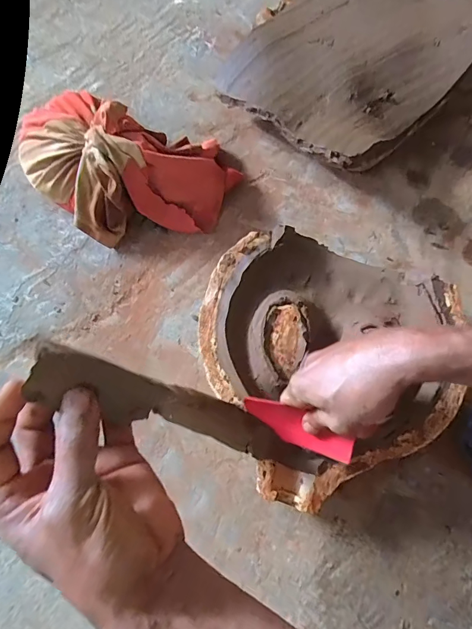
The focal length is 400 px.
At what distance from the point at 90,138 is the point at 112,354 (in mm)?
253

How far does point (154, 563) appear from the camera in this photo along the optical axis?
8.66 inches

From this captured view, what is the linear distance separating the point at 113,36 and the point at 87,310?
0.44 m

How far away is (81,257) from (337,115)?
0.37 meters

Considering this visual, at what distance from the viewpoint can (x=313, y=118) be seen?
0.50 m

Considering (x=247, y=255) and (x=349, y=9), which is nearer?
(x=247, y=255)

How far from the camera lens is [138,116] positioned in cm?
57.9

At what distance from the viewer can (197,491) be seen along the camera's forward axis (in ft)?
1.45

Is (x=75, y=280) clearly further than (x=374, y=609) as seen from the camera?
Yes

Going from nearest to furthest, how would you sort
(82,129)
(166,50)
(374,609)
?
(374,609)
(82,129)
(166,50)

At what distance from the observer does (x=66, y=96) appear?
51.7 centimetres

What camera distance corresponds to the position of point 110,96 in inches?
23.23

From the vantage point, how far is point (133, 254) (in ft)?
1.73

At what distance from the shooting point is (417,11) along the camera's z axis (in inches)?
20.81

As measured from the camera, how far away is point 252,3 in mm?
631

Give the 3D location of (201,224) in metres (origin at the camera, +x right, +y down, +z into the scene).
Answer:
(-0.045, -0.119, 0.527)

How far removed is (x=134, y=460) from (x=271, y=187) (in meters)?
0.41

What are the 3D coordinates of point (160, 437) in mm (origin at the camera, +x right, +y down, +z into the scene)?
(-86, 141, 460)

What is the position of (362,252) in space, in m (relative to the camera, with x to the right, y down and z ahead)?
(0.165, -0.081, 0.521)

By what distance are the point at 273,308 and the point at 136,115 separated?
365 millimetres

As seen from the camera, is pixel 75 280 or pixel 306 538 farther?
pixel 75 280

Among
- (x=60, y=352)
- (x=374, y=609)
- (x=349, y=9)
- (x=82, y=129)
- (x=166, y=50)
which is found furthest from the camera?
(x=166, y=50)
